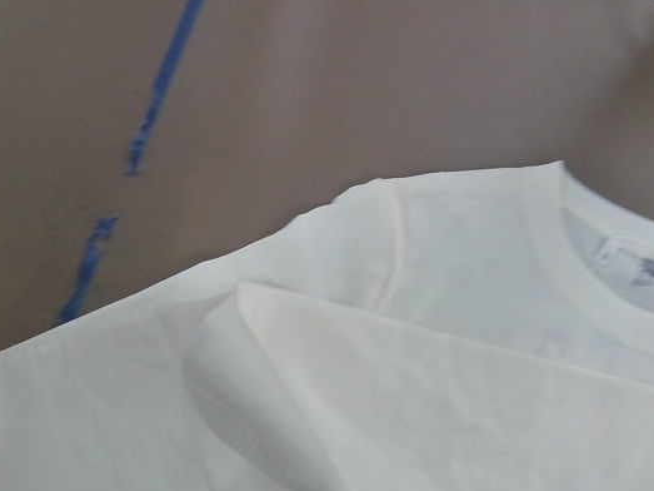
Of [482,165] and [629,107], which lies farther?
[629,107]

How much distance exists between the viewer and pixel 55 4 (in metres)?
0.392

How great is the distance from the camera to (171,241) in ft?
1.169

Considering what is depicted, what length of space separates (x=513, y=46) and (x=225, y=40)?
219 millimetres

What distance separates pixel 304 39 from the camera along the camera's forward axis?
1.375ft

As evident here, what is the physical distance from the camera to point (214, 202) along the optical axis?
1.211 ft

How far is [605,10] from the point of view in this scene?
0.479 metres

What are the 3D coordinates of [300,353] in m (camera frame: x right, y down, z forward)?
(-0.016, 0.065, 0.348)

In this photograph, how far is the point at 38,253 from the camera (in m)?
0.339

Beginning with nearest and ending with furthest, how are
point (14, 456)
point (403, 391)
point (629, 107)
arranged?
point (14, 456) → point (403, 391) → point (629, 107)

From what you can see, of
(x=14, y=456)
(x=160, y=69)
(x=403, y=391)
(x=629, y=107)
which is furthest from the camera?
(x=629, y=107)

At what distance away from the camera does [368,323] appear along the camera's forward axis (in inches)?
14.22

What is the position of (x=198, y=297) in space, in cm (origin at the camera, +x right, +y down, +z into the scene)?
(-7.7, 3.1, 34.7)

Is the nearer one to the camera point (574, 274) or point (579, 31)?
point (574, 274)

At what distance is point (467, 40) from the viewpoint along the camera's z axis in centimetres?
44.5

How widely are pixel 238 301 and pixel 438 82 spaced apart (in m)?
0.219

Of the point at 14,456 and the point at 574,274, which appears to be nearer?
the point at 14,456

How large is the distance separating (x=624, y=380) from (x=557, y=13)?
286mm

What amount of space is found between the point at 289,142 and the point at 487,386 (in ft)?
0.662

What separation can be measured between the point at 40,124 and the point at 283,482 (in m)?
0.266

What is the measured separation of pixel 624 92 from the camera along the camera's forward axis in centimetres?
45.7

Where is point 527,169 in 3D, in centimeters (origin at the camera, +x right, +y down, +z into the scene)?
(14.2, -5.4, 41.7)

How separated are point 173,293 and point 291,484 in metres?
0.141
